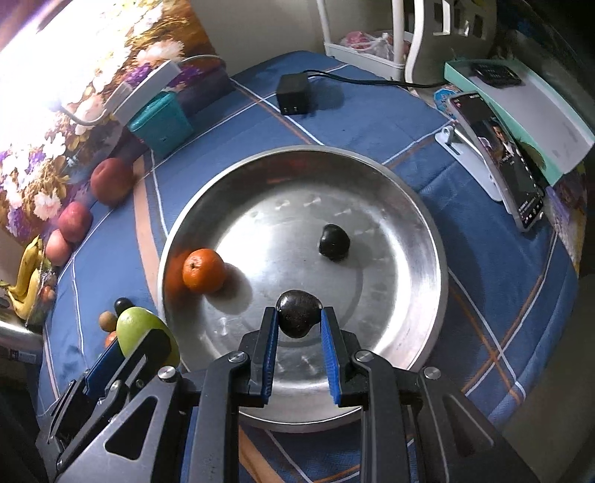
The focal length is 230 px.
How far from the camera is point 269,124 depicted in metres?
0.265

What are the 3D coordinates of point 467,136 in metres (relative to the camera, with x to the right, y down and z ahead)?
(0.201, -0.140, 0.185)

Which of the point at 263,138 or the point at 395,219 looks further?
the point at 263,138

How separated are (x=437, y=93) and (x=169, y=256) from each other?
405 mm

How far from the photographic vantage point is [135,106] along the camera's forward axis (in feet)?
0.687

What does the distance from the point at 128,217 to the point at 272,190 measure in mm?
223

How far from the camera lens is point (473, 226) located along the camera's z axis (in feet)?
0.559

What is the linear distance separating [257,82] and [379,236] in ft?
1.178

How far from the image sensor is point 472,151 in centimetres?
19.2

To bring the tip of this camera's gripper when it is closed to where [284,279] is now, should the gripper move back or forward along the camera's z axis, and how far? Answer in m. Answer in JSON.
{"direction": "forward", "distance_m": 0.061}

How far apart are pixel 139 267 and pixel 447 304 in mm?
318

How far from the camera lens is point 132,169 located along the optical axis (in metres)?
0.307

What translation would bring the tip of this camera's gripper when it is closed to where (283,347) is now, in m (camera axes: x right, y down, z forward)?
(-0.011, 0.037, 0.041)

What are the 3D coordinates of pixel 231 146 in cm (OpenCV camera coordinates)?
(-8.3, -14.0, 26.1)

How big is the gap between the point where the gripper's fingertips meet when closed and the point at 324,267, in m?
0.068

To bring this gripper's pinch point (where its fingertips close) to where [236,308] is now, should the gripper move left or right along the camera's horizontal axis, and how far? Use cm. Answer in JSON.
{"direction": "left", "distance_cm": 5.3}

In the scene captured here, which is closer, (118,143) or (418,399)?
(418,399)

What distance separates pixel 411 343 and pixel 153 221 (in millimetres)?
296

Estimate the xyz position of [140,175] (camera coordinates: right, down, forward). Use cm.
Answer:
(-25.2, -12.9, 29.0)

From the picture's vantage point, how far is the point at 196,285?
175 mm

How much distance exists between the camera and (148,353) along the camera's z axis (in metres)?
0.095

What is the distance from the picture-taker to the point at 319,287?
0.182 meters

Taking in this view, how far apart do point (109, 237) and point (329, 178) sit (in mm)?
321

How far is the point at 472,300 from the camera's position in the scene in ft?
0.489

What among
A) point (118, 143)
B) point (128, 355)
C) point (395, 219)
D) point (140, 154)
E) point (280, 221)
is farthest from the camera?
point (140, 154)

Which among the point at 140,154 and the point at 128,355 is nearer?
the point at 128,355

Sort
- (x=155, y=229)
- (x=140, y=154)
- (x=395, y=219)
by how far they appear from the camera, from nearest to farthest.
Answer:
(x=395, y=219) → (x=155, y=229) → (x=140, y=154)
